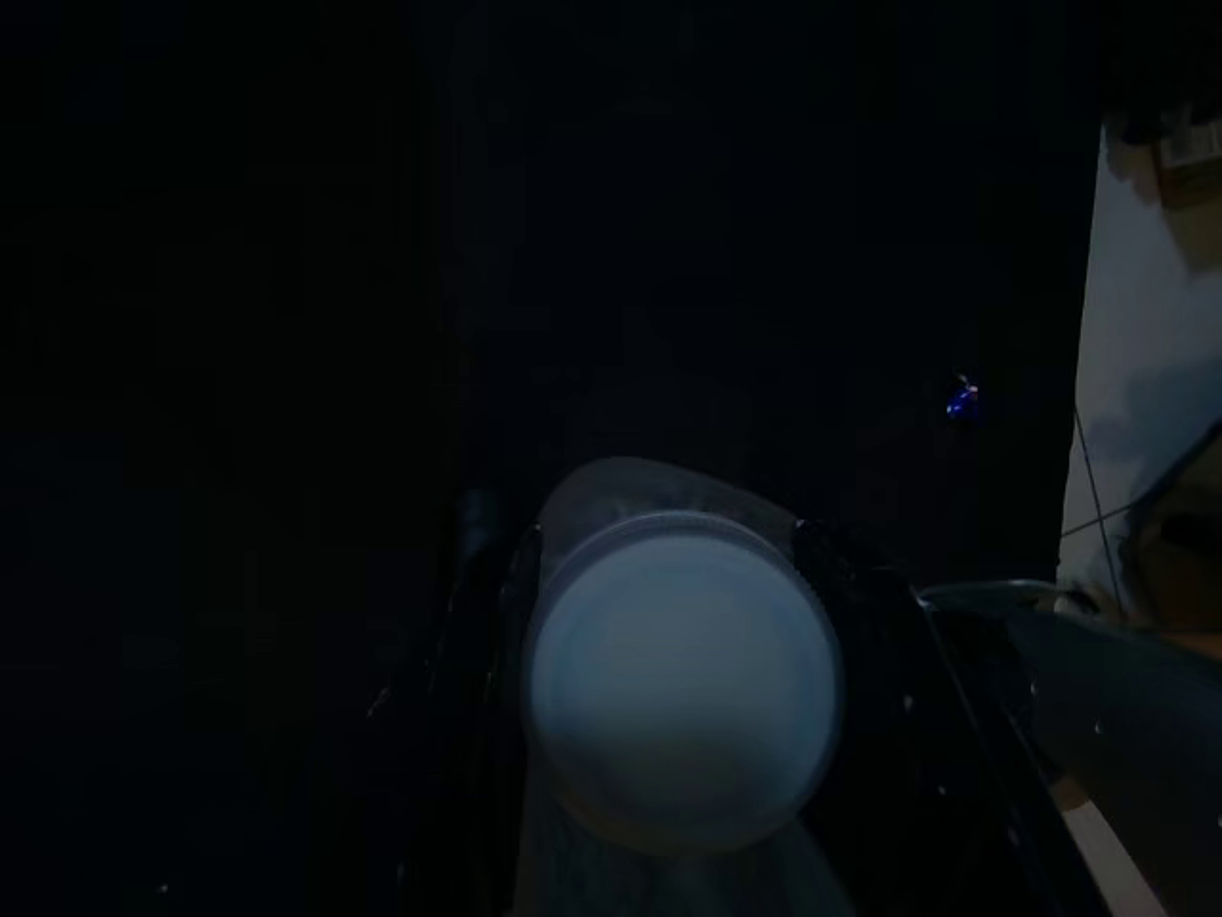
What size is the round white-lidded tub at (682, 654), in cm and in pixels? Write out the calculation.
Physical size: about 3.5 cm
Edge pixels: (682, 512), (682, 853)
Apparent size = 853 - 512 = 341 px
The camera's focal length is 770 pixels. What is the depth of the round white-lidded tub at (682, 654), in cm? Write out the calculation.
Distance = focal length * physical size / apparent size = 770 * 3.5 / 341 = 7.9 cm
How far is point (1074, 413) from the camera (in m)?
0.76
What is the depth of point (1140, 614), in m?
0.81
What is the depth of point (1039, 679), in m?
0.33
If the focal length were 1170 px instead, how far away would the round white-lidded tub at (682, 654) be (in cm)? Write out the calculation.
Distance = focal length * physical size / apparent size = 1170 * 3.5 / 341 = 12.0 cm
